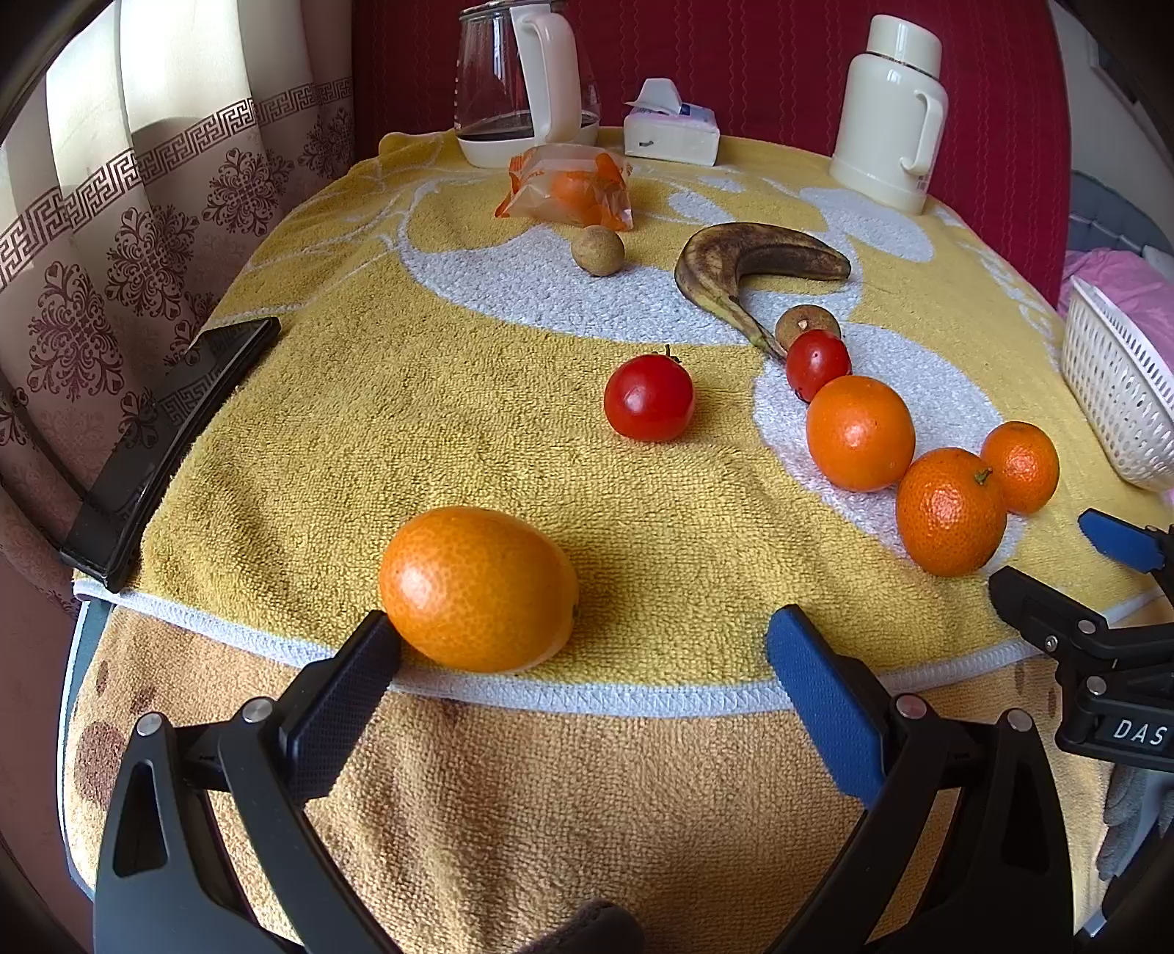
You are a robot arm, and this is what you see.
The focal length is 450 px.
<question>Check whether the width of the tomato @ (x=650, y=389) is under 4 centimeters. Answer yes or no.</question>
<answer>Yes</answer>
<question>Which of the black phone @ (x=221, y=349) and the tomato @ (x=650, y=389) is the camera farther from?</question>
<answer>The black phone</answer>
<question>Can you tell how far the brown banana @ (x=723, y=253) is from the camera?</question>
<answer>About 18.6 centimeters</answer>
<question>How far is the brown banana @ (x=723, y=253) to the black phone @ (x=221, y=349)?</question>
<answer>About 26.4 centimeters</answer>
